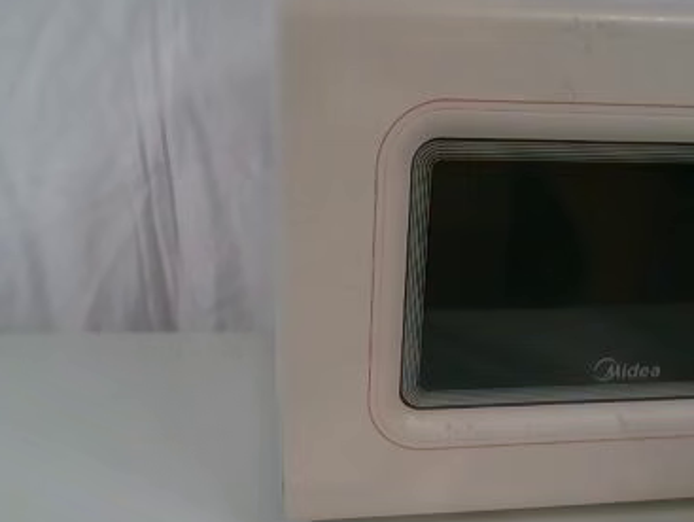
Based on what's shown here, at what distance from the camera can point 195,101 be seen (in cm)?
65.4

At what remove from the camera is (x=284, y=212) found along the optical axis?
0.307 m

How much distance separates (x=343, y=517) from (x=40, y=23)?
1.582ft

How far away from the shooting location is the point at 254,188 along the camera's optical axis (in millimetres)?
680

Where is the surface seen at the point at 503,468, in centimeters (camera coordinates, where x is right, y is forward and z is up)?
(7.8, 36.0, -10.2)

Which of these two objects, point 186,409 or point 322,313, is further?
point 186,409

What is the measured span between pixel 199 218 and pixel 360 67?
0.414 m

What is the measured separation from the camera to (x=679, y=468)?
0.374 metres

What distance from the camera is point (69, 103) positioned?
647 millimetres

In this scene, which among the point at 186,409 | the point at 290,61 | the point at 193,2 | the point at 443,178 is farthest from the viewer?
the point at 193,2

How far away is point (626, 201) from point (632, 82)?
5.3 centimetres

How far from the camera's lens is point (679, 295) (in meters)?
0.353

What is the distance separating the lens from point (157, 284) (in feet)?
2.284

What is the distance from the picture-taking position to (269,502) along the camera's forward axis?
1.312 feet

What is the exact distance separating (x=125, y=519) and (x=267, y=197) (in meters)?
0.356

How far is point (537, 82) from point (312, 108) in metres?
0.091

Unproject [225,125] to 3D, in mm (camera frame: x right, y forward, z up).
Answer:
(-103, 661, 115)

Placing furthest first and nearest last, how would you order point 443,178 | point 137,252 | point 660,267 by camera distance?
1. point 137,252
2. point 660,267
3. point 443,178

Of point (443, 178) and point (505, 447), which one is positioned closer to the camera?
point (443, 178)

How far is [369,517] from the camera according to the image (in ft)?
1.265

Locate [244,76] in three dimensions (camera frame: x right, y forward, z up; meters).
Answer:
(-0.085, 0.652, 0.154)

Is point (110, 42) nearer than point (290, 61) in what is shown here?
No

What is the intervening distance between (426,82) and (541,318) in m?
0.123
